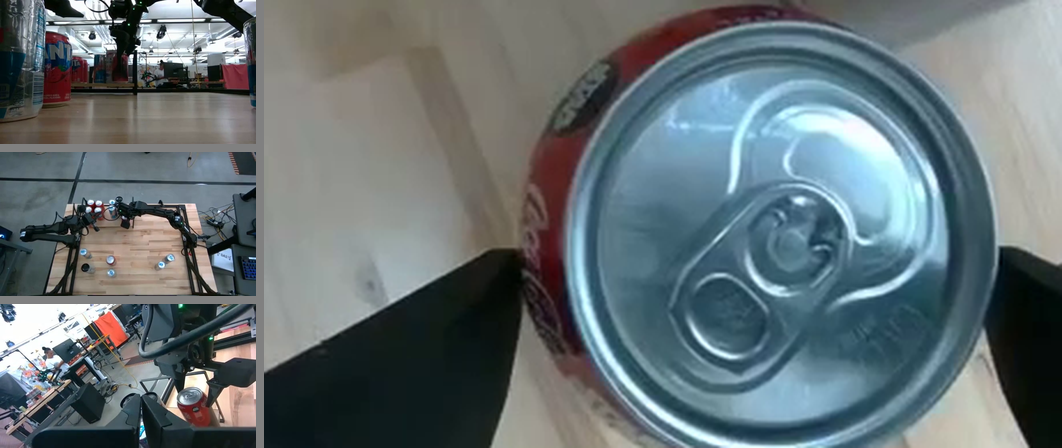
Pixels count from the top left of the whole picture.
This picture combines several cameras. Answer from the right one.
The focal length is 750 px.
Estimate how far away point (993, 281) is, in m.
0.10
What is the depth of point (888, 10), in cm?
15.7
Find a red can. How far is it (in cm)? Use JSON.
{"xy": [757, 270], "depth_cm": 9.2}
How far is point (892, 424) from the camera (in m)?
0.09
